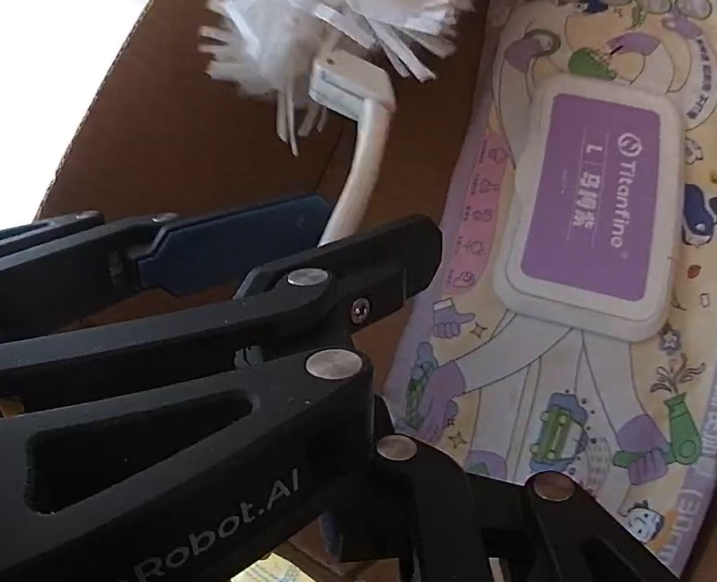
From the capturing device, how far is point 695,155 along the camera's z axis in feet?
0.59

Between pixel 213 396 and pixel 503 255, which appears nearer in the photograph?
pixel 213 396

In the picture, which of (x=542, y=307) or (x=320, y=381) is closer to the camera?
(x=320, y=381)

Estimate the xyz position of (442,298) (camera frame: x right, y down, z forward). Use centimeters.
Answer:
(3.4, 0.4, 20.4)

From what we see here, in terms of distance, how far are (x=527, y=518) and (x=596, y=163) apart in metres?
0.16

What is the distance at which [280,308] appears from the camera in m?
0.08

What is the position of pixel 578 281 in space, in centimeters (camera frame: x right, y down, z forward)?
(8.2, -0.1, 18.0)

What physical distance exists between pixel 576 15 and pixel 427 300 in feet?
0.52

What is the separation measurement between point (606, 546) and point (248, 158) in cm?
20.8

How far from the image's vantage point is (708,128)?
6.97 inches

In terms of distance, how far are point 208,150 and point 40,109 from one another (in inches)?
5.05

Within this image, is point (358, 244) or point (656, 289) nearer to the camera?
point (358, 244)

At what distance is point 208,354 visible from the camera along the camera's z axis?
73 millimetres

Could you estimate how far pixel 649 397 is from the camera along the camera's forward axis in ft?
0.55

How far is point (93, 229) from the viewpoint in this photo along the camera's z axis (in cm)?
11.7

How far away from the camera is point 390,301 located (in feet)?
0.36

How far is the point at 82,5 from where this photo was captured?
0.22 meters

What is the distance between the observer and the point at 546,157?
7.68 inches

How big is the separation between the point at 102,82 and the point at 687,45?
0.840 feet

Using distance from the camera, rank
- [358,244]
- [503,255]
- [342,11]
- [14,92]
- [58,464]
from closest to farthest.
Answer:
1. [58,464]
2. [358,244]
3. [342,11]
4. [503,255]
5. [14,92]

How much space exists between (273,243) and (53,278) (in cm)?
6.2

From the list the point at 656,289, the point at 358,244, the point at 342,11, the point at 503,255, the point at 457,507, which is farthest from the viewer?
the point at 503,255

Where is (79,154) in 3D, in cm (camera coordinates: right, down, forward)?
(-9.8, -4.6, 15.7)
